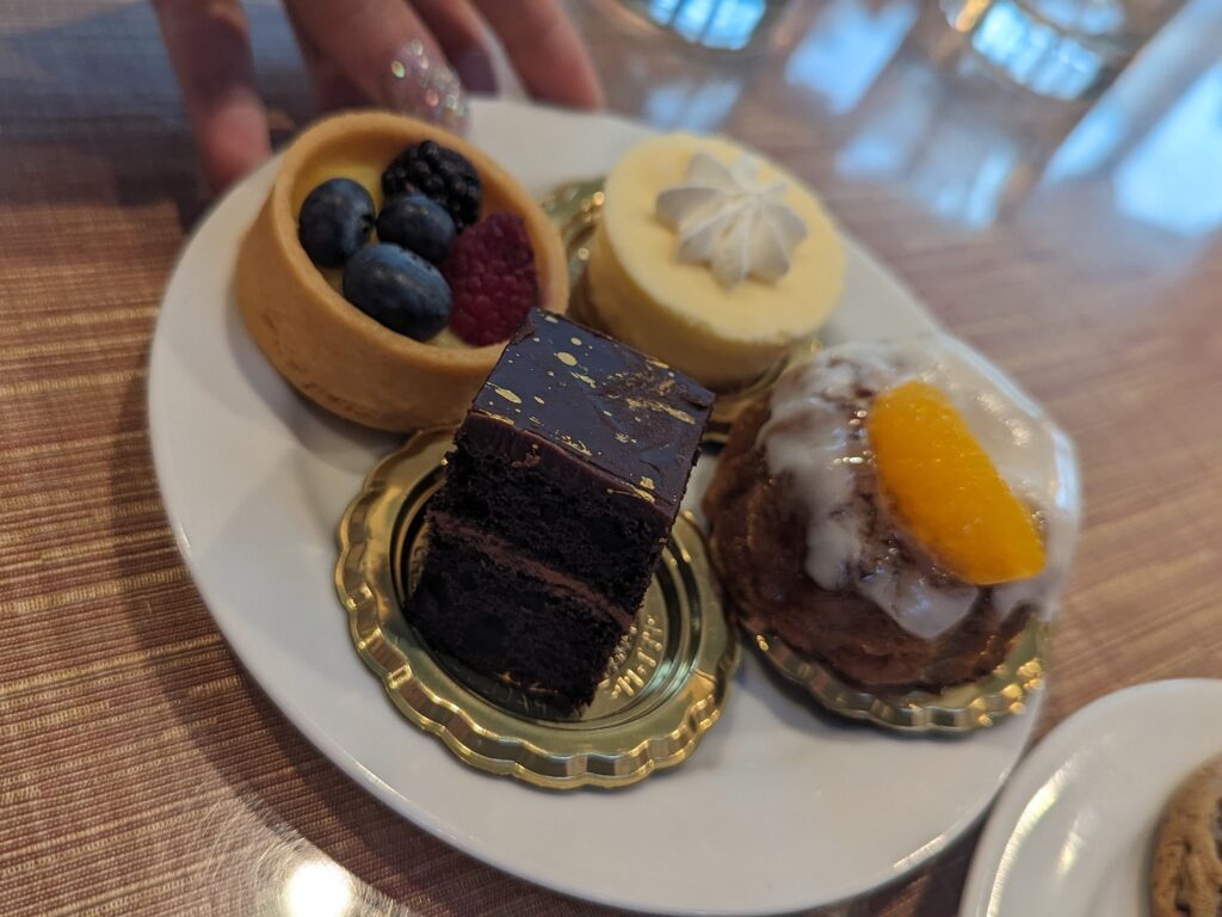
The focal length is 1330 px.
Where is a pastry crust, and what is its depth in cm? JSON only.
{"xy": [335, 324], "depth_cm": 23.1}
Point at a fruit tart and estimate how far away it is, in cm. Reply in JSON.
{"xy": [394, 268], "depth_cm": 23.3}
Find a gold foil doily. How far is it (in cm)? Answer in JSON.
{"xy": [500, 713], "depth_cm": 21.4}
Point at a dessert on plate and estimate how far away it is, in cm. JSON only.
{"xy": [555, 508], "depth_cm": 20.4}
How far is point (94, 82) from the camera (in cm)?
27.7
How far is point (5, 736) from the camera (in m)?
0.197
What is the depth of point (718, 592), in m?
0.249
